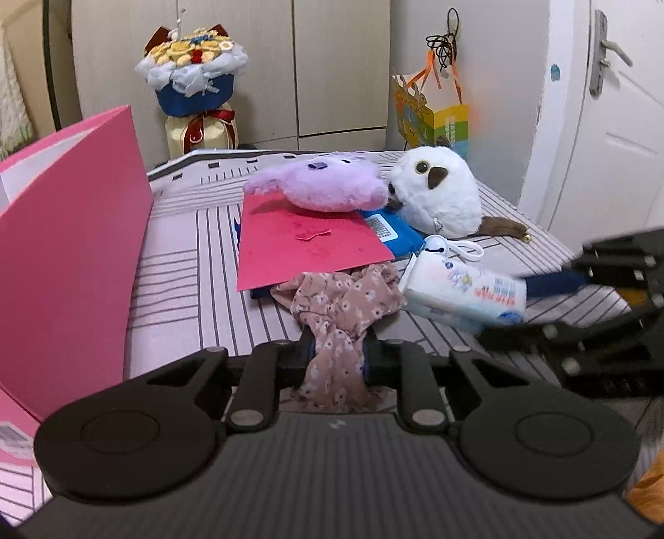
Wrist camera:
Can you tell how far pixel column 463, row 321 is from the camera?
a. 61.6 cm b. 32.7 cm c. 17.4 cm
c
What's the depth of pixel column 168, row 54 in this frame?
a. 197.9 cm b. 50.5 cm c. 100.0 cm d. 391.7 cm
b
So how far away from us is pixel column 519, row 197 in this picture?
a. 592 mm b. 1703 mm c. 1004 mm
a
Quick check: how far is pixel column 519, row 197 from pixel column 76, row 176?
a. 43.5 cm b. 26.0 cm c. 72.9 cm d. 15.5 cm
c
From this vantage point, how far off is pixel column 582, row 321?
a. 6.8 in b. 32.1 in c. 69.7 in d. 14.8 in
a
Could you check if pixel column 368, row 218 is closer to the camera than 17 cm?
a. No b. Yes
a
